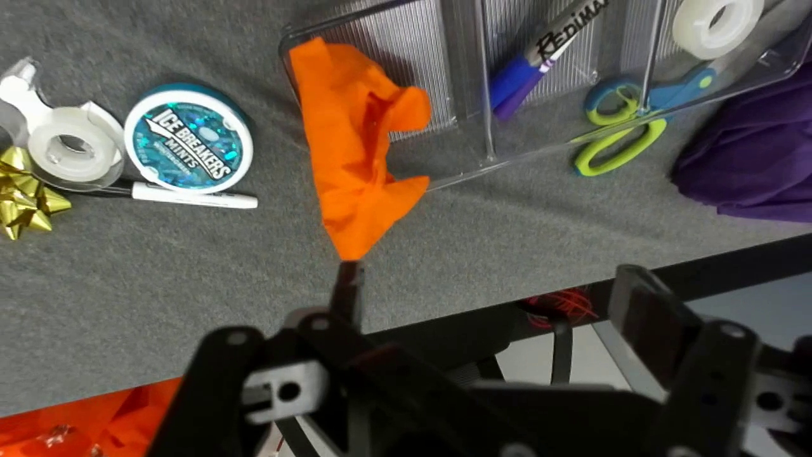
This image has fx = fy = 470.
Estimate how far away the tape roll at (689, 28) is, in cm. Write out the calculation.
True span ≈ 6.1 cm
Edge pixels: (672, 30), (752, 30)
Span in the image = 752 − 672 = 80 px
Distance from the camera = focal length × true span / span in the image = 470 × 6.1 / 80 = 35.8 cm
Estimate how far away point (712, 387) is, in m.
0.087
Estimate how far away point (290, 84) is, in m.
0.313
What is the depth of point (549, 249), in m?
0.498
